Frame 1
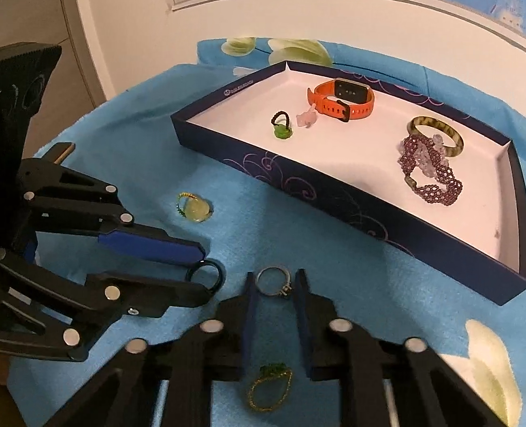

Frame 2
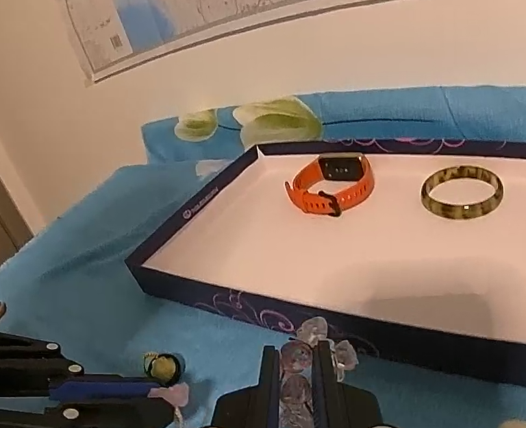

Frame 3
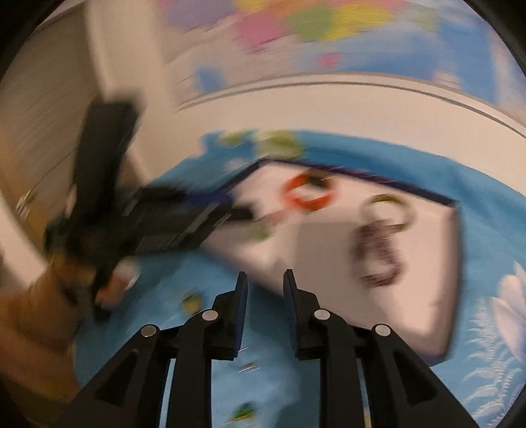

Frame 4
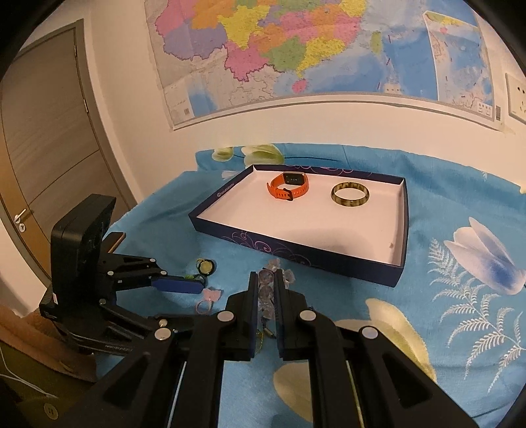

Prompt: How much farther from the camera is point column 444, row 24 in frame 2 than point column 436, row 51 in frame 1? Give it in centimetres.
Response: 11.7 centimeters

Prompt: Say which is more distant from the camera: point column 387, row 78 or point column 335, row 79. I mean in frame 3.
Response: point column 335, row 79

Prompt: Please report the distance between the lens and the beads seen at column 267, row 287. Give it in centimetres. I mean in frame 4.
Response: approximately 13.0 centimeters

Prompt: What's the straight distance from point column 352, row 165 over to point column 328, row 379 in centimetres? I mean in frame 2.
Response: approximately 26.5 centimeters

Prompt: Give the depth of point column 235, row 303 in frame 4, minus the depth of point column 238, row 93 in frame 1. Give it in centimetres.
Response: -16.4 centimeters

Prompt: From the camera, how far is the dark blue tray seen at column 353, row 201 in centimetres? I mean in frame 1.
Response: approximately 13.1 centimeters

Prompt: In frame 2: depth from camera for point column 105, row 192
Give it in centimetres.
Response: approximately 55.3 centimeters

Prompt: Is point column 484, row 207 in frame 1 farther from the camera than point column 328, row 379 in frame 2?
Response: yes

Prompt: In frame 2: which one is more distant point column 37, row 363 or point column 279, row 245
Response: point column 279, row 245

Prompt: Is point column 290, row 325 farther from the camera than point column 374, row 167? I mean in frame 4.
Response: no

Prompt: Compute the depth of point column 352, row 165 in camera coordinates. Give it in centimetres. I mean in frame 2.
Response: approximately 34.2 centimeters

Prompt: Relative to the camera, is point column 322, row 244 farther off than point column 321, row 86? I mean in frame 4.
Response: no

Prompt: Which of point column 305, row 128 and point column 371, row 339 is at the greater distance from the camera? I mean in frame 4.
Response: point column 305, row 128

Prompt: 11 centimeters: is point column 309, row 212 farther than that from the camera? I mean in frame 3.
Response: yes

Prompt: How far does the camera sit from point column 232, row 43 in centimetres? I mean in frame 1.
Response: approximately 40.5 centimeters

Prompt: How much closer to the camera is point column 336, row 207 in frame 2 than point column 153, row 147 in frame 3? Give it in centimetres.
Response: 53.8 centimeters

